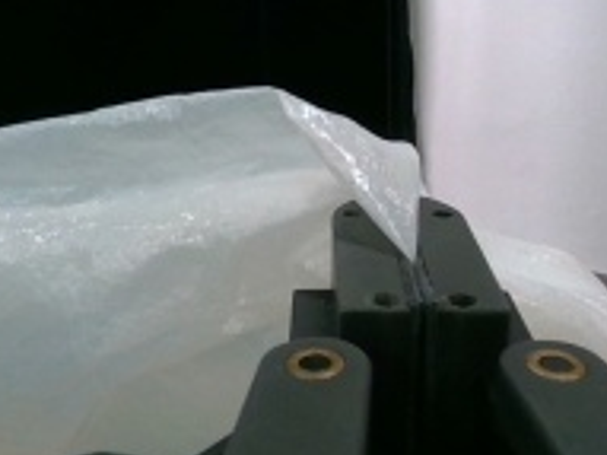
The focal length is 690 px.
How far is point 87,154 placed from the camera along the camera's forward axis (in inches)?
6.71

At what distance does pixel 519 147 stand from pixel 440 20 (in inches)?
16.50

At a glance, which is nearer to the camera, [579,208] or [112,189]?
[112,189]

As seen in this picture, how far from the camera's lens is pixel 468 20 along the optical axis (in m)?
1.86

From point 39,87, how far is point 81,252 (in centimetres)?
119.1

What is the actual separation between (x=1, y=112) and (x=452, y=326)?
1.26 metres

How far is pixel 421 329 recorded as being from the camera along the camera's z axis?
0.278ft

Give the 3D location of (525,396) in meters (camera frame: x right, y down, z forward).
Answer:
(0.022, 0.016, 0.067)

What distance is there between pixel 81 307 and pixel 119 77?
1292mm

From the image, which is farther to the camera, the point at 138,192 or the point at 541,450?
the point at 138,192

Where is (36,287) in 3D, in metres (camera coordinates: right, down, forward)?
(-0.058, 0.013, 0.154)

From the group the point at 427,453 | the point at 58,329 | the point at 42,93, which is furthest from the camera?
the point at 42,93

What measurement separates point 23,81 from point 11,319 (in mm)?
1183

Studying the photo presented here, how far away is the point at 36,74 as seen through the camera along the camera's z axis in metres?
1.24

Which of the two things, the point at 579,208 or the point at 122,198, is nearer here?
the point at 122,198

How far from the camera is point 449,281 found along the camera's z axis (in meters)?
0.09

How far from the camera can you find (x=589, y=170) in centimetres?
181.8

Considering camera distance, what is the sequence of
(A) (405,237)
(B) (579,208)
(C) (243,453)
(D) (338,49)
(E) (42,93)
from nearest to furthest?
(C) (243,453) → (A) (405,237) → (E) (42,93) → (D) (338,49) → (B) (579,208)

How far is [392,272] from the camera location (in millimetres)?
93

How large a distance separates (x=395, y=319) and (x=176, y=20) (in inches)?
57.19

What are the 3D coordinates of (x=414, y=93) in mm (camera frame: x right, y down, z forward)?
(330, -394, 2019)

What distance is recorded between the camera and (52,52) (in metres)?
1.25

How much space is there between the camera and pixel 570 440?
0.200 feet
